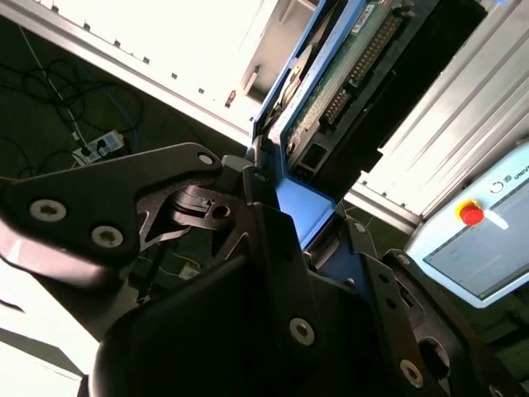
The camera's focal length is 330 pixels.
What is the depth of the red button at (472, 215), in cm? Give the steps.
True size ≈ 3.1 cm
Endpoints: (464, 207), (479, 222)
Size in pixels = √((479 - 464)² + (222 - 207)²) = 21 px
Distance from the camera = focal length · true size / size in pixels = 330 · 3.1 / 21 = 48.7 cm
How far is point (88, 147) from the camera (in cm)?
136.8
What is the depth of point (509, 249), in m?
0.53
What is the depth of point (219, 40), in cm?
41.3
